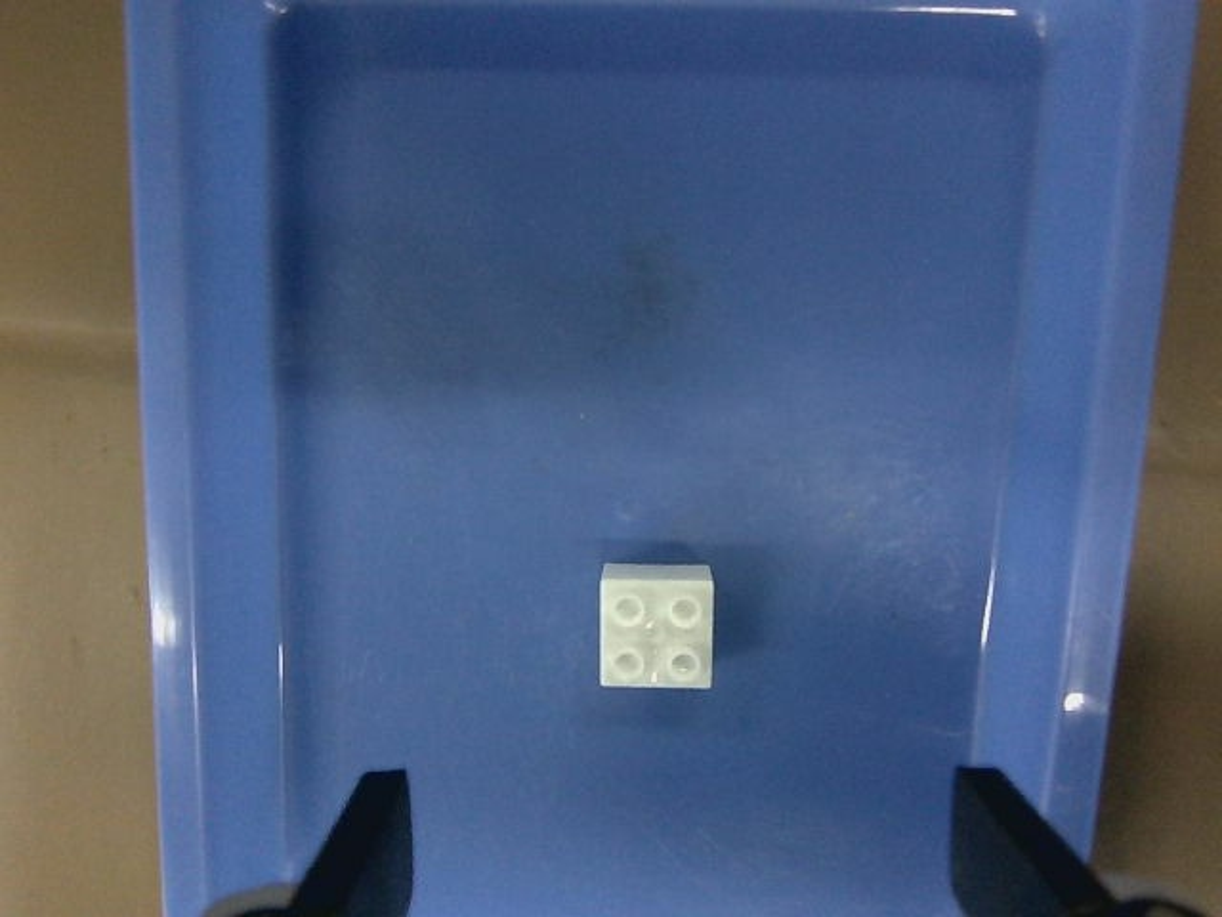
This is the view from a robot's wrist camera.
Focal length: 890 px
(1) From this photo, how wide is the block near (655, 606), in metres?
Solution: 0.033 m
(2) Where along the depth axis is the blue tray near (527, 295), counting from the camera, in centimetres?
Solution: 26.0 cm
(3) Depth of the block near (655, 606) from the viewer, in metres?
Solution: 0.251 m
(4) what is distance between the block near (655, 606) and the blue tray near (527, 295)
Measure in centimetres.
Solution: 9.8 cm
